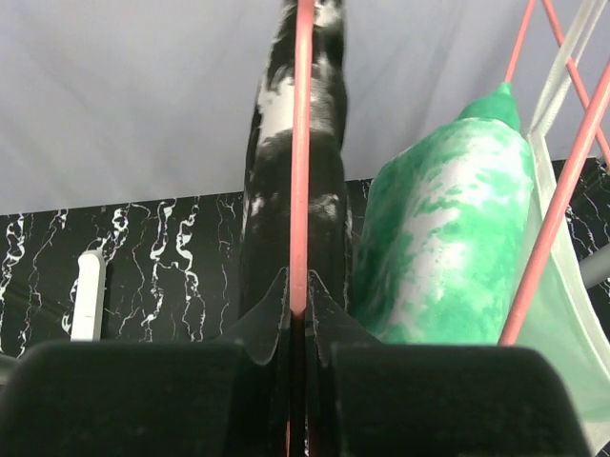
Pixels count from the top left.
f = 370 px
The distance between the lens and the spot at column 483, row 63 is 44.7 cm.
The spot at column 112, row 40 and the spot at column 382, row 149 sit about 37.7 cm from each other.
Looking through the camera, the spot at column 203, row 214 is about 59.6 cm away.
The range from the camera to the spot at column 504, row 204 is 19.6 cm.
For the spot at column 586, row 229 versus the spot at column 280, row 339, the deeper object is the spot at column 586, row 229.
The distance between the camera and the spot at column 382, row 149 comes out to 57.0 cm.
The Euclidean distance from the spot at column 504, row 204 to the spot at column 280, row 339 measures 16.5 cm.
